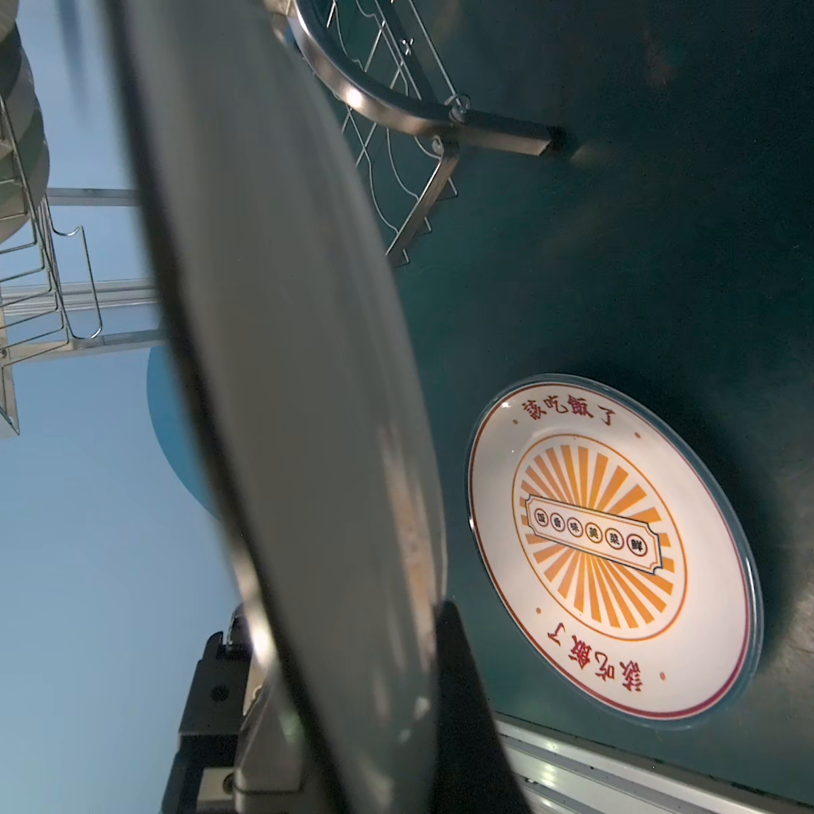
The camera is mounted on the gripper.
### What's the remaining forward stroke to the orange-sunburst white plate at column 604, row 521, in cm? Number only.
15.8

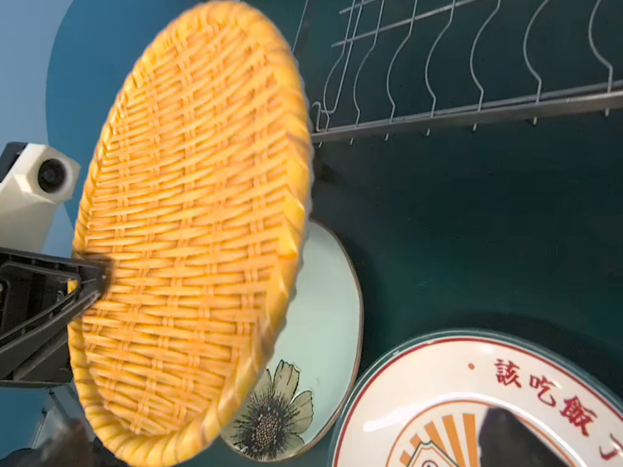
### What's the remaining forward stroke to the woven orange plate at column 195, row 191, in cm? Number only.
10.9

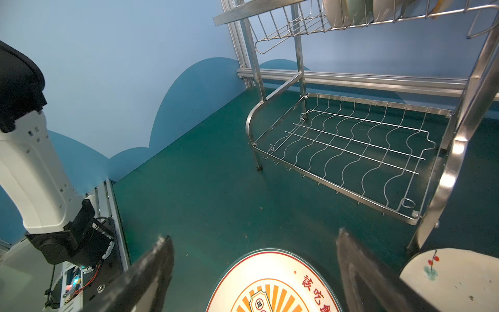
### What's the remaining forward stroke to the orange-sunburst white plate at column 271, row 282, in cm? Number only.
9.9

